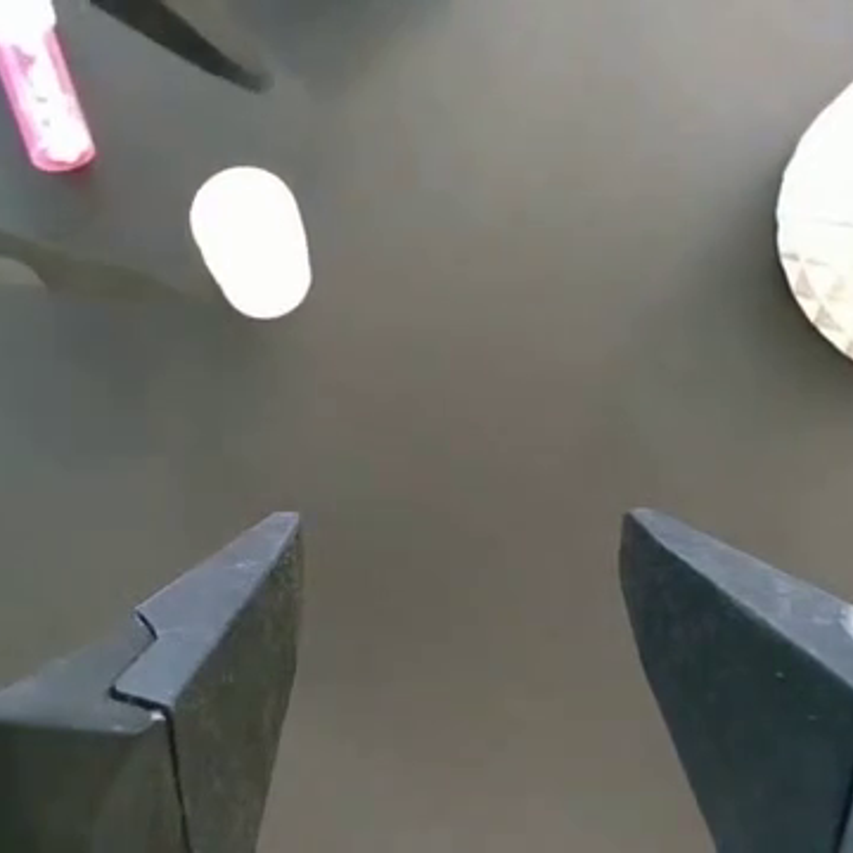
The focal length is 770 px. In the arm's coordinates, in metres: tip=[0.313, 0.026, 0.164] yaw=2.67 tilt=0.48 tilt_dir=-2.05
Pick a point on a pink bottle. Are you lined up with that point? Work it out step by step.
Pink bottle: pixel (34, 98)
Going straight down, the gripper lands at: (437, 534)
Error right in the picture ~ -0.148 m
Error up in the picture ~ 0.157 m
Picture right, in the arm's axes = (cos(yaw), sin(yaw)) = (cos(2.67), sin(2.67)) = (-0.891, 0.454)
Picture up, in the arm's axes = (-sin(yaw), cos(yaw)) = (-0.454, -0.891)
Move = error right * picture right + error up * picture up = -0.148 * (-0.891, 0.454) + 0.157 * (-0.454, -0.891) = (0.061, -0.207) m
Goal = tip + move = (0.313, 0.026) + (0.061, -0.207) = (0.374, -0.181) m
Distance to move = sqrt(0.061**2 + (-0.207)**2) = 0.216 m
Lined up (within 0.02 m)? 0.216 >= 0.02, so no
